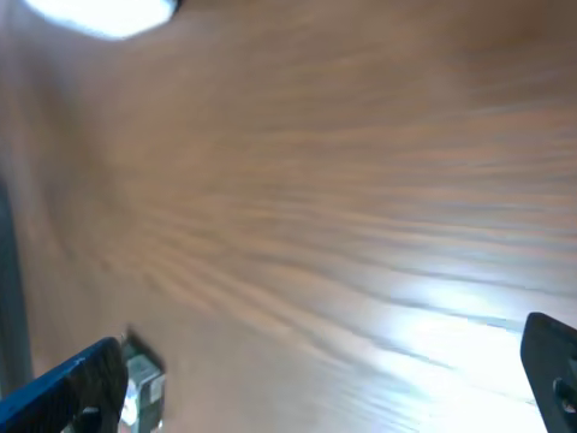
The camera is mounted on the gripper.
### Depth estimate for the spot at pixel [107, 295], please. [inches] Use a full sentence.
The distance between the lens and the spot at pixel [107, 295] is 15.6 in.

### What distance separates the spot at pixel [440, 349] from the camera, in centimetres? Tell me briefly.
The spot at pixel [440, 349] sits 17.3 cm from the camera.

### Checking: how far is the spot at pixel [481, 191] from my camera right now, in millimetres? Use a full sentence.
The range from the camera to the spot at pixel [481, 191] is 149 mm.

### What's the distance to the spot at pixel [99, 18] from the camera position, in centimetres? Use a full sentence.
The spot at pixel [99, 18] lies at roughly 26.5 cm from the camera.

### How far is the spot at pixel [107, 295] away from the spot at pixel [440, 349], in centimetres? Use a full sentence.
The spot at pixel [440, 349] lies at a distance from the spot at pixel [107, 295] of about 33.5 cm.

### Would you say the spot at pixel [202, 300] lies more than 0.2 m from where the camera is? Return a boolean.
true

